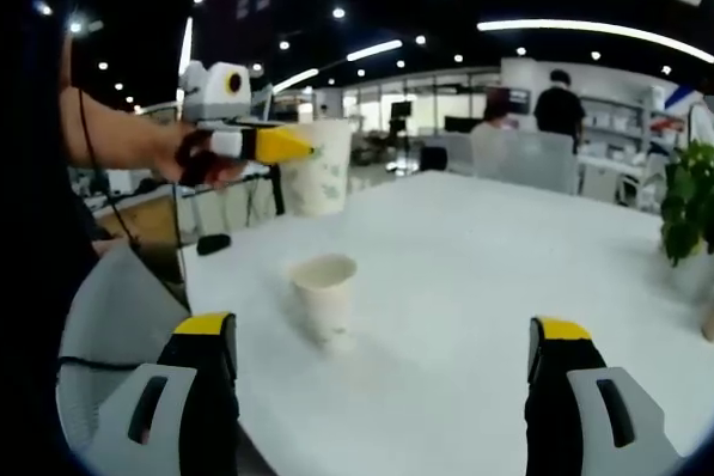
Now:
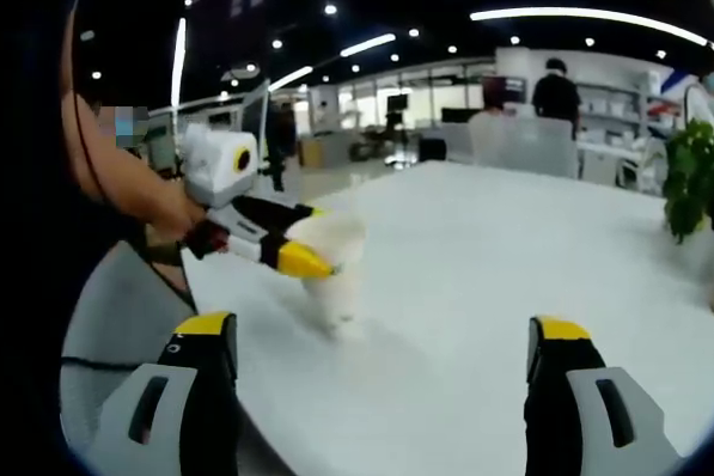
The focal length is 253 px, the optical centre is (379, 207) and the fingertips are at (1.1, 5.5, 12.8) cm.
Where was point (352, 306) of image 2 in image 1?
[345, 318]
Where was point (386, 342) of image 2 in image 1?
[382, 352]
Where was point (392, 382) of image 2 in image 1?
[383, 392]
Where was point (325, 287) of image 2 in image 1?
[318, 300]
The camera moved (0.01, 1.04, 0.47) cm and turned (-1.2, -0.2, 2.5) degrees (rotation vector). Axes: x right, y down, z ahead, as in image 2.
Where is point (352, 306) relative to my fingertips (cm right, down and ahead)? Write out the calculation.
Same point in image 1: (345, 318)
Lens distortion: small
With the camera's turn undone = (345, 318) rotated by (1.2, 0.2, -2.5) degrees = (351, 313)
Parallax in y = 313 - 306 = 7 px, too small to triangulate
Depth: about 25.6 cm
Right of the camera: about -2.8 cm
Down from the camera: about 10.6 cm
From the fingertips = (right, down, depth) - fingertips = (-2.8, 10.6, 25.6) - (1.1, 5.5, 12.8) = (-3.9, 5.1, 12.8) cm
Is that point where the fingertips would close? no
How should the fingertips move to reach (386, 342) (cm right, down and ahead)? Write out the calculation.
Same point in image 1: (382, 352)
Lens distortion: too large to triangulate
Depth: about 26.2 cm
Right of the camera: about 0.9 cm
Down from the camera: about 15.5 cm
From the fingertips = (right, down, depth) - fingertips = (0.9, 15.5, 26.2) - (1.1, 5.5, 12.8) = (-0.2, 10.0, 13.4) cm
Is that point where the fingertips would close? no
